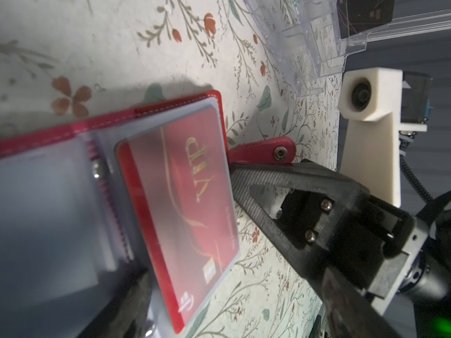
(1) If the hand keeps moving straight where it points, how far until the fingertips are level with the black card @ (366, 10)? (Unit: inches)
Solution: Roughly 8 in.
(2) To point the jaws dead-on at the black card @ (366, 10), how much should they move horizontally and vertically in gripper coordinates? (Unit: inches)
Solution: The alignment correction needed for the black card @ (366, 10) in gripper coordinates is 5 in right and 4 in up.
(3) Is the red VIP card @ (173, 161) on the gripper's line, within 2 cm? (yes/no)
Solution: no
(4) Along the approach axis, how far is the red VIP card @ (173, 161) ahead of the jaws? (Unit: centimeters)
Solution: 2 cm from the fingertips.
